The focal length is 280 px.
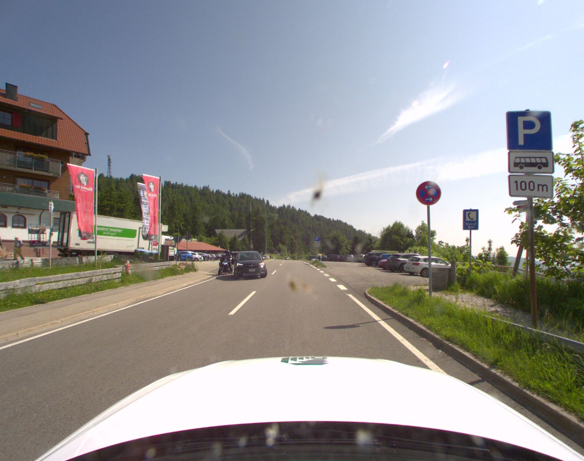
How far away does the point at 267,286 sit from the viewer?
40.4 feet

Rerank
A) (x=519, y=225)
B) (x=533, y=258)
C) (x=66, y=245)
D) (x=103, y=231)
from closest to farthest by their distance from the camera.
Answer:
(x=519, y=225)
(x=533, y=258)
(x=66, y=245)
(x=103, y=231)

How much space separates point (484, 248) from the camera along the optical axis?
26.2m

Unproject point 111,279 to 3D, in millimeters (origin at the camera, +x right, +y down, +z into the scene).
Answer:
(-7517, 2055, 11907)

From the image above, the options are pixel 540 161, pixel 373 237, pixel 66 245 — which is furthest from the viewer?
pixel 373 237

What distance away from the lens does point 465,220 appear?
1230 centimetres

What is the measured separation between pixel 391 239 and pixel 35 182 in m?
54.9

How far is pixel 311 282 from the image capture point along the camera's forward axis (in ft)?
44.0

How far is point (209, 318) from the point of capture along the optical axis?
6.57 m

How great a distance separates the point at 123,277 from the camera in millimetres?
12903

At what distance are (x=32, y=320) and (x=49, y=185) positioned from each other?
30.5 m

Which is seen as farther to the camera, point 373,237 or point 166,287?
point 373,237

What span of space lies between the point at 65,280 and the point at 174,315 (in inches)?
219

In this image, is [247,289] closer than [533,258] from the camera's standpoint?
No

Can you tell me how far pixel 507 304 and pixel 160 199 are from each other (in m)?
18.4

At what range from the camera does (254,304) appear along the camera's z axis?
8105 mm

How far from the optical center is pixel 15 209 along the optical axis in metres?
26.6

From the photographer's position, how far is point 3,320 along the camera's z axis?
6375 millimetres

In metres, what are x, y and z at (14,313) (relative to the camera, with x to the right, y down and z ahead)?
(-6.86, 2.06, 7.09)

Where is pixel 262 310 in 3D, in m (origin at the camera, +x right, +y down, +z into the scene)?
(-0.75, 2.05, 7.19)

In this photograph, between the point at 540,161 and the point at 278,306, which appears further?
the point at 278,306

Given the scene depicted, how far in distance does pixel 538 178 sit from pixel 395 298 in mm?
4328

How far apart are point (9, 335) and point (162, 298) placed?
15.2ft
